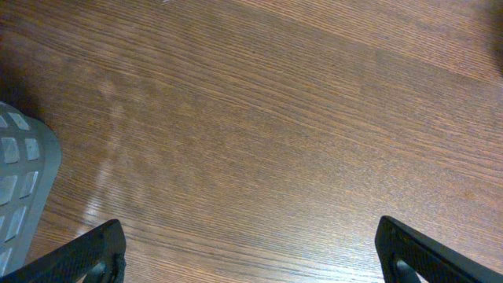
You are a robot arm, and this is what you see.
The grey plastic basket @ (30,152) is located 0.208m from the end effector's fingertips.
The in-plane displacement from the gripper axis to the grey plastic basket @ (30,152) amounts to 0.177m to the left and 0.024m down.
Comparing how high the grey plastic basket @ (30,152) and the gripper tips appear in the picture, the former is higher.
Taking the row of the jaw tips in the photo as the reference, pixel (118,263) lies below it.
